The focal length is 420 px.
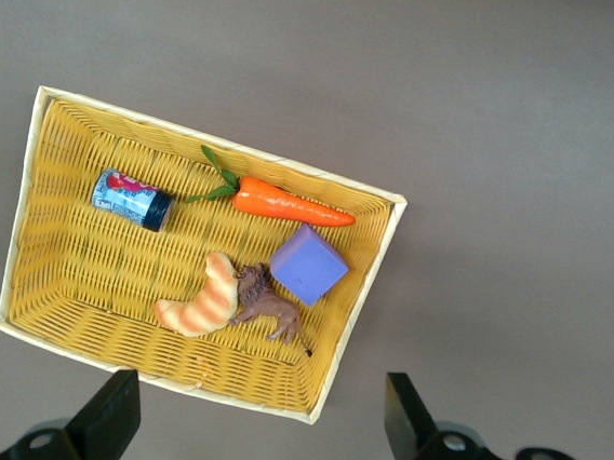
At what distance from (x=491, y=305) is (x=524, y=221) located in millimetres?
114

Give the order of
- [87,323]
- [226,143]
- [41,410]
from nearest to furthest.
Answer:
[226,143] < [87,323] < [41,410]

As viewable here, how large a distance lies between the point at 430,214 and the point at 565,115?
7.67 inches

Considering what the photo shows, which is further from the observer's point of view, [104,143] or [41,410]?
[41,410]

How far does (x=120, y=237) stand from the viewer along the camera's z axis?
1.641 feet

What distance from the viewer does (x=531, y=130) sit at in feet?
1.645

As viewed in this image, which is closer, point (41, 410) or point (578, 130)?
point (578, 130)

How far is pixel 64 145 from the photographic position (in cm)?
44.3

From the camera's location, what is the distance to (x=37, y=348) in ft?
1.738

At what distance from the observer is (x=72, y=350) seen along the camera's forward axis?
468 millimetres

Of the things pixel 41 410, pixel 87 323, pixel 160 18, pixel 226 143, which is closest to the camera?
pixel 226 143

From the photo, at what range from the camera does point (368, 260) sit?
0.471 meters

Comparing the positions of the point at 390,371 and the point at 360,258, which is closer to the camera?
the point at 360,258

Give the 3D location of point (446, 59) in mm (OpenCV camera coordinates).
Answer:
(159, -194, 479)

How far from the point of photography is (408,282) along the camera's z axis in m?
0.534

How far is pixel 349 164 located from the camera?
1.635ft

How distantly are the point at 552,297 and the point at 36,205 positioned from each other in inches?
24.88

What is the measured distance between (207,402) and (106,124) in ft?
1.228

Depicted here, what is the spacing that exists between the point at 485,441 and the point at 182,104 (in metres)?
0.605

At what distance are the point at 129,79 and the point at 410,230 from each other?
37.5 cm

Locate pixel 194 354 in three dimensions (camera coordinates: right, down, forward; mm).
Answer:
(-141, 155, 515)

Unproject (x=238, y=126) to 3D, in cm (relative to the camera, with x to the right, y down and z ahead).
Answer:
(-8.0, -12.0, 48.3)

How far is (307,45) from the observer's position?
18.41 inches
